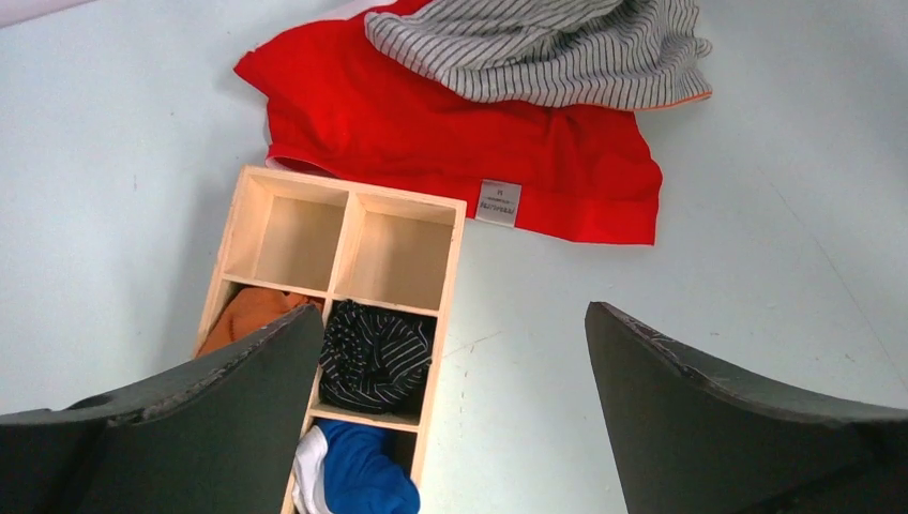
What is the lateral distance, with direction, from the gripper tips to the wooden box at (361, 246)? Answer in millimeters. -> 74 millimeters to the left
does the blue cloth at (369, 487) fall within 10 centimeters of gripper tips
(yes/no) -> no
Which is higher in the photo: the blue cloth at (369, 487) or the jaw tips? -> the jaw tips
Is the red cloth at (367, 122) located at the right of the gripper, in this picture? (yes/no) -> no
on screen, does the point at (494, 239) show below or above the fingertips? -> above
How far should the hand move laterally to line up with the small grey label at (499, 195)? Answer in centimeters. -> 3.6 centimeters to the right
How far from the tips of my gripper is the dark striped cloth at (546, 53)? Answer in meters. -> 0.283 meters
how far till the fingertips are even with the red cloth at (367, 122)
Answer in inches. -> 9.6 inches
